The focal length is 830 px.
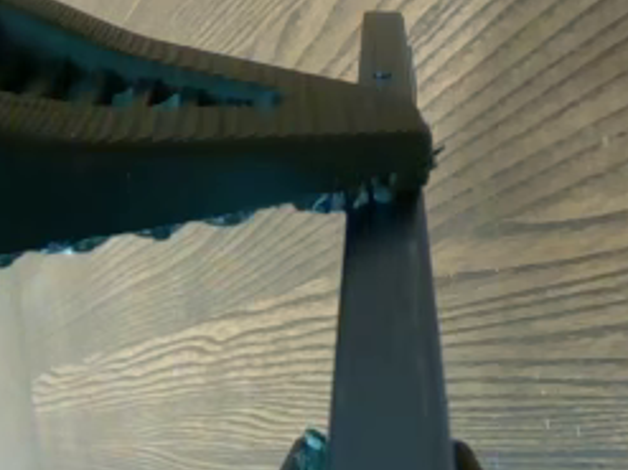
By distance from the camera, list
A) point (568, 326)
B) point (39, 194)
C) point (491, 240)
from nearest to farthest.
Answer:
point (39, 194) → point (568, 326) → point (491, 240)

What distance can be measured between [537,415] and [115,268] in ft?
1.324

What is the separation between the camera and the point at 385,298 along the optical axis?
96 millimetres

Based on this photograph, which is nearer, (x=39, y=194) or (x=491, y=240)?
(x=39, y=194)

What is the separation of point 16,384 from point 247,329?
50.7cm

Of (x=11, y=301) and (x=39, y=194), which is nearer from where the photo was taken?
(x=39, y=194)

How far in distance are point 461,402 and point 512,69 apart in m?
0.119

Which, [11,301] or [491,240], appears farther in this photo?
[11,301]

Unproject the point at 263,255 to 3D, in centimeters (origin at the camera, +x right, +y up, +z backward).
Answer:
(-2.3, -0.9, -41.3)

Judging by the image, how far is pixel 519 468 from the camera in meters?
0.271

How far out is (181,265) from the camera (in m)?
0.503

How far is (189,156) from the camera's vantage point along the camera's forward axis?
0.100 meters

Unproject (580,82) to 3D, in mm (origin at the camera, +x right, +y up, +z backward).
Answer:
(78, 45, -233)

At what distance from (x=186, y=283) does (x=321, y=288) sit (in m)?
0.151

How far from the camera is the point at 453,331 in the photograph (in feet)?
0.965

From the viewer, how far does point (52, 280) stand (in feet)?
2.485

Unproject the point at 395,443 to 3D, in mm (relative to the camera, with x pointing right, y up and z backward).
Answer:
(8, -19, -78)

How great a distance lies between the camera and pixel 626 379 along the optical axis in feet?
0.754

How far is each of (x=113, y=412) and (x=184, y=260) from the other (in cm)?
19.2

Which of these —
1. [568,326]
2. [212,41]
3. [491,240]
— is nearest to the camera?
[568,326]

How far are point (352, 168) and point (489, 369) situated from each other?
0.185 meters

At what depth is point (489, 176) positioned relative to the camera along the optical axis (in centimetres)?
27.0

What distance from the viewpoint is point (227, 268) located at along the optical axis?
0.448 metres
